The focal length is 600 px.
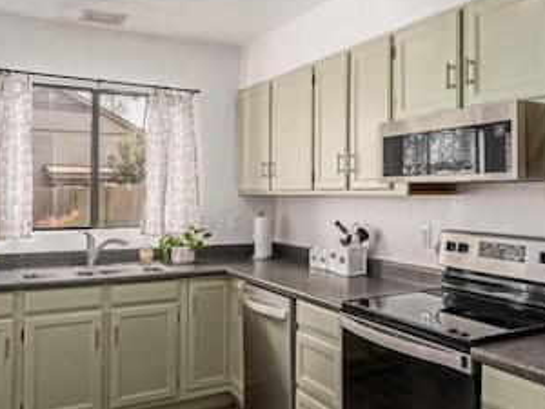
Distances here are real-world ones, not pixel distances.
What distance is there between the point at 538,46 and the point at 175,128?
9.65 feet

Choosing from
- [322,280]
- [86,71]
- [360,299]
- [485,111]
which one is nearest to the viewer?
[485,111]

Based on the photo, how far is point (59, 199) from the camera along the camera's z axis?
4331 millimetres

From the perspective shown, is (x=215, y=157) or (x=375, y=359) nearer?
(x=375, y=359)

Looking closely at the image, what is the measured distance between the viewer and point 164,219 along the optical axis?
444 cm

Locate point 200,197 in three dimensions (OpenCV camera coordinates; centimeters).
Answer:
(-51, -6, 458)

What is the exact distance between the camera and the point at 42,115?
14.0 feet

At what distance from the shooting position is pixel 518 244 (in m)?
2.37

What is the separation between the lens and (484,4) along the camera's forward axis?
2269mm

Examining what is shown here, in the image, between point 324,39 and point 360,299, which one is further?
point 324,39

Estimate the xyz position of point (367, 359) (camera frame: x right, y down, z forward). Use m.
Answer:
(0.39, 0.62, 2.43)

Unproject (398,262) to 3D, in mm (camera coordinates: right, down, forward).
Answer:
(699, 318, 3262)

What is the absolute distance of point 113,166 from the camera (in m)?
4.46

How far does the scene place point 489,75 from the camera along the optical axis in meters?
2.24

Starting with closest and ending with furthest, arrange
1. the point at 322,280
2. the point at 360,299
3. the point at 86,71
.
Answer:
1. the point at 360,299
2. the point at 322,280
3. the point at 86,71

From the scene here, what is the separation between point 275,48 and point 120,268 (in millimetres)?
1800

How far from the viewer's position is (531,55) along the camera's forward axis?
2056 mm

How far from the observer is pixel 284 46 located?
13.4ft

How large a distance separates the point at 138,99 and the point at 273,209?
127 centimetres

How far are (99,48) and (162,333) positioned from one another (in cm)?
198

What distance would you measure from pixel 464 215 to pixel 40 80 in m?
2.90

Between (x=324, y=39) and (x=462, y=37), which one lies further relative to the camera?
(x=324, y=39)

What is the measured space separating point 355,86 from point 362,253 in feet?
3.18
